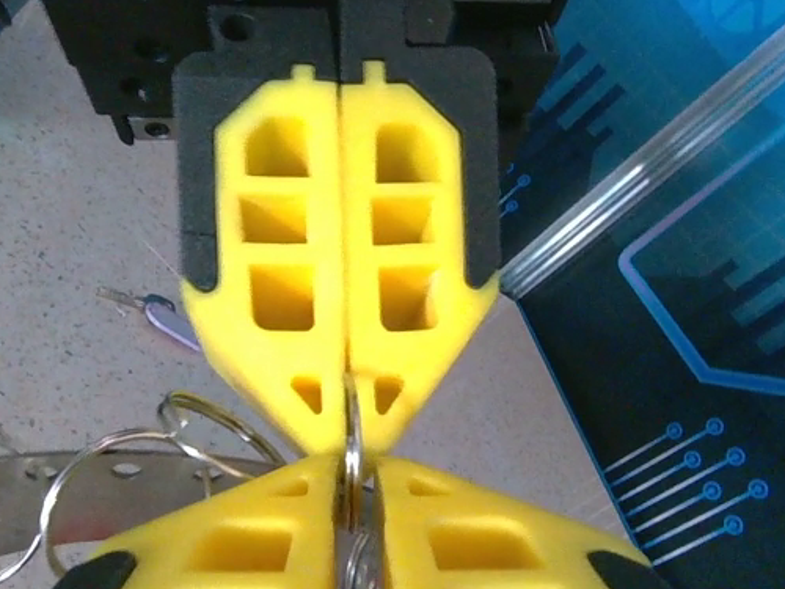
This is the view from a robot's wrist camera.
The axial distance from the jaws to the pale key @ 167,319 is 26 centimetres.
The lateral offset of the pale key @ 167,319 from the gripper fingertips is 12 centimetres to the left.
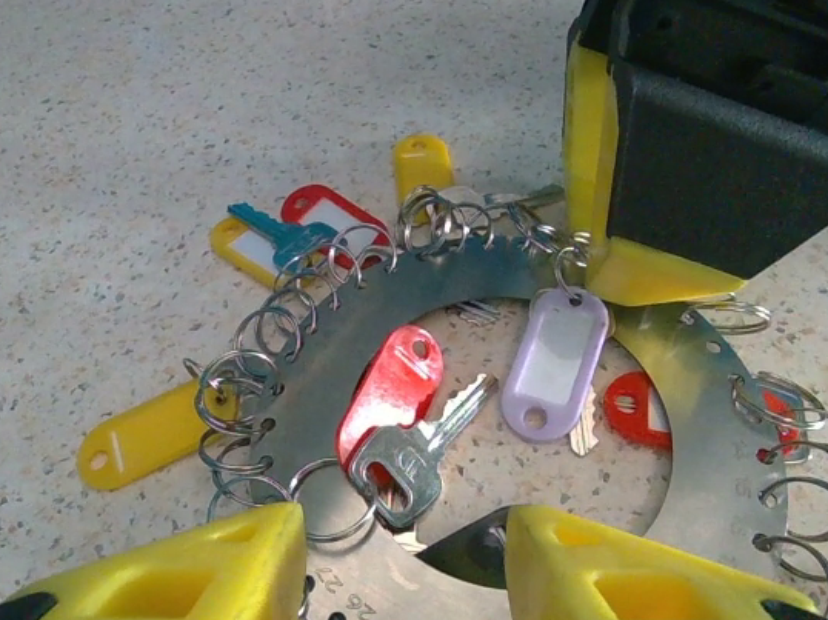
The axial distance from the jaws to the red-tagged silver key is 6 centimetres.
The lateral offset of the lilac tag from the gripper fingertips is 4 centimetres to the right.
